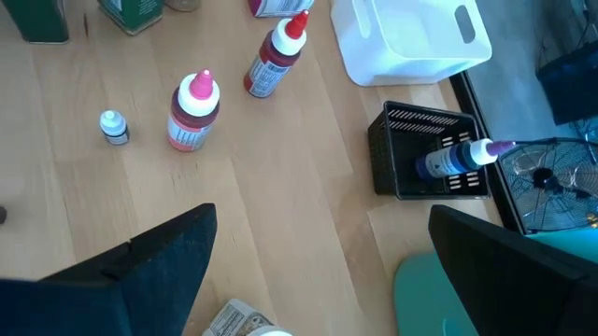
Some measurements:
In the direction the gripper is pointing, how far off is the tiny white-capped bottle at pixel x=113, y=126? 136mm
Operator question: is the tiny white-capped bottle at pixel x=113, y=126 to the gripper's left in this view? yep
